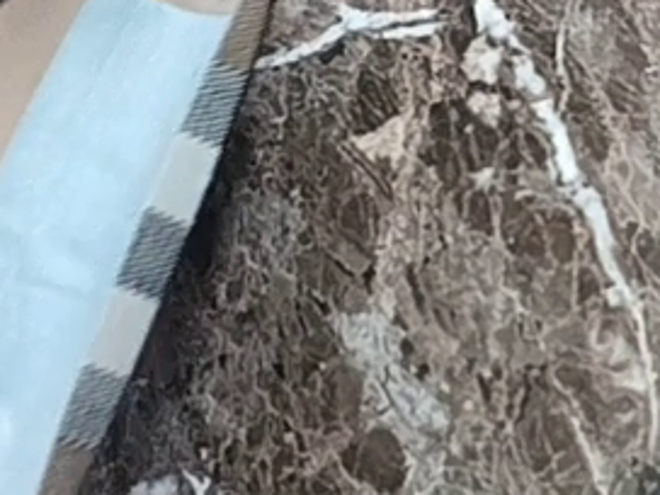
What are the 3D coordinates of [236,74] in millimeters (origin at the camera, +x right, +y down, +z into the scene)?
(-22, -39, 188)

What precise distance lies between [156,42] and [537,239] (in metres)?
0.11

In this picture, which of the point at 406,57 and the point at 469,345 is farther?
the point at 406,57

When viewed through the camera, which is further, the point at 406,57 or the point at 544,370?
the point at 406,57

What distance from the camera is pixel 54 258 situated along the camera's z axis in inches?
7.76

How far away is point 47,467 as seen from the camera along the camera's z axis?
174mm

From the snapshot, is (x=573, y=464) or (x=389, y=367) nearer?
(x=573, y=464)

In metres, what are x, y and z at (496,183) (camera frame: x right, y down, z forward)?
(0.043, -0.017, 0.211)

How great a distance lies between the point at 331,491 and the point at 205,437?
39 millimetres

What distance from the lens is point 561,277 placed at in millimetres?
200

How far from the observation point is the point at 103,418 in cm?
17.8

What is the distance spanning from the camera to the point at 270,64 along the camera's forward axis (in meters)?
0.24

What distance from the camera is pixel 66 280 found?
19.6 cm

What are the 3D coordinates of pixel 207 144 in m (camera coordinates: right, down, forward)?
(-0.028, -0.023, 0.185)

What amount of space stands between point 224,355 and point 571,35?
128 mm

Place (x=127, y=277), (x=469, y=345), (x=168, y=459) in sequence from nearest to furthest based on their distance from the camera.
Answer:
(x=127, y=277) → (x=469, y=345) → (x=168, y=459)

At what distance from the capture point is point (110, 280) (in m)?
0.19

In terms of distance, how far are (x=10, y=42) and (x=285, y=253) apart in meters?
0.09

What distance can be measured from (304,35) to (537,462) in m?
0.14

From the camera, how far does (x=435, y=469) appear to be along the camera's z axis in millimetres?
199

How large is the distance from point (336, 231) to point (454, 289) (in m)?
0.04

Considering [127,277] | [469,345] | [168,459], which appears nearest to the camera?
[127,277]

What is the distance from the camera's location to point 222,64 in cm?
18.8
